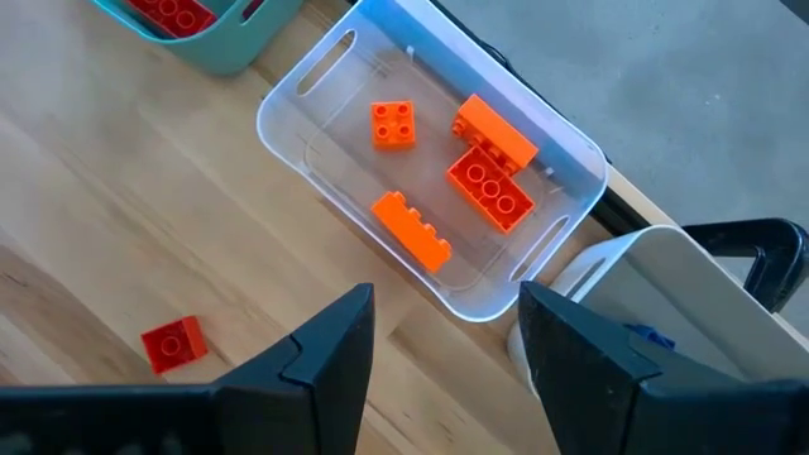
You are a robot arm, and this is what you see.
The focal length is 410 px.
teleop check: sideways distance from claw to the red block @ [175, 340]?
18.3 centimetres to the left
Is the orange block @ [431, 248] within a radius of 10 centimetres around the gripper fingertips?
No
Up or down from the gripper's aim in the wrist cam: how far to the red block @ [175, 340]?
12.3 centimetres down
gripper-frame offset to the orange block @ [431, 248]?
0.3 centimetres to the right, then 6.0 centimetres down, then 17.4 centimetres forward
